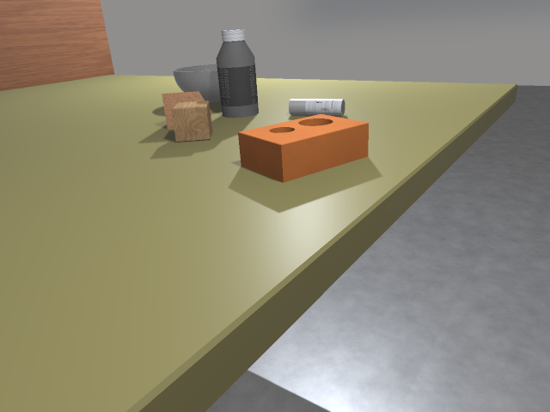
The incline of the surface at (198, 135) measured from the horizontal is 89 deg.
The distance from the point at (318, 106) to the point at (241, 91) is 4.1 inches.
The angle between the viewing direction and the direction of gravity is 67 deg.
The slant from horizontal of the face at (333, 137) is 90 deg.
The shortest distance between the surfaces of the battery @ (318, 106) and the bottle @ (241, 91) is 1.9 inches.
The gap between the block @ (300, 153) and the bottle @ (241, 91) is 7.2 inches.
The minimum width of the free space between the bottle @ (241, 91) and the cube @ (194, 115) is 3.2 inches.
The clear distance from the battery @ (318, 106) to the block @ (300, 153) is 4.9 inches.
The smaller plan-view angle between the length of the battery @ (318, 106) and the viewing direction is 66 deg.
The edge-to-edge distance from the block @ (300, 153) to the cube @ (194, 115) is 4.1 inches.
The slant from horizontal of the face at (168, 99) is 90 deg.
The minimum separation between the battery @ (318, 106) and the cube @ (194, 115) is 4.4 inches.
